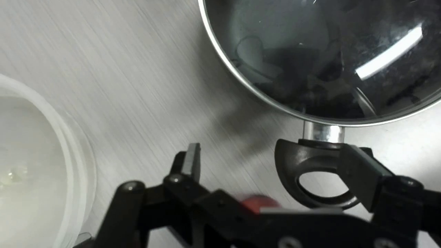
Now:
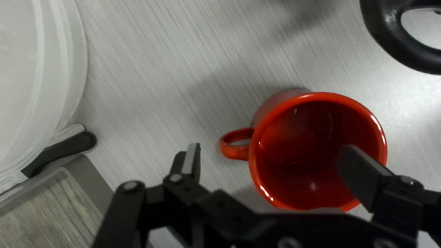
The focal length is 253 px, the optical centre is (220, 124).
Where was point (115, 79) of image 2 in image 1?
hidden
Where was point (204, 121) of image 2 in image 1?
hidden
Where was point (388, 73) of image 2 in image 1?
[323, 183]
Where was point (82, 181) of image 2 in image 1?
out of view
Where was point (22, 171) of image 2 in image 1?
out of view
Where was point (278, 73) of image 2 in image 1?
[244, 186]
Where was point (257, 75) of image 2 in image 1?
[229, 188]
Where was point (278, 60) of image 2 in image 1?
[243, 176]
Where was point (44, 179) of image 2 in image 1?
out of view
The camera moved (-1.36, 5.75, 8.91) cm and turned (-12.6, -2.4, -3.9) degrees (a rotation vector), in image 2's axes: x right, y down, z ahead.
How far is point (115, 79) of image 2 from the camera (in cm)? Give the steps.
Match in image 1: hidden, so can't triangulate
Estimated depth ≈ 26.0 cm
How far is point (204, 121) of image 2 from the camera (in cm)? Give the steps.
Match in image 1: hidden, so can't triangulate
Estimated depth ≈ 25.9 cm
